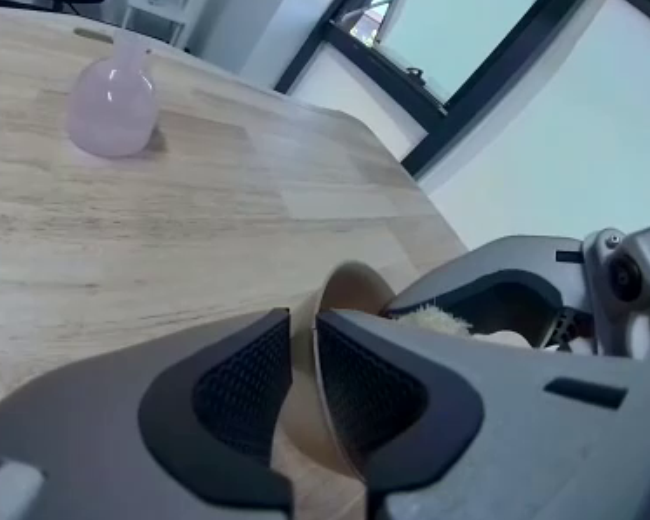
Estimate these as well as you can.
the spot at [138, 271] depth estimate: 149 mm
distance camera to the spot at [194, 61]: 321 mm
est. distance the spot at [138, 271] to the spot at [164, 88]: 252 mm
d(the spot at [396, 362], the spot at [136, 98]): 234 mm
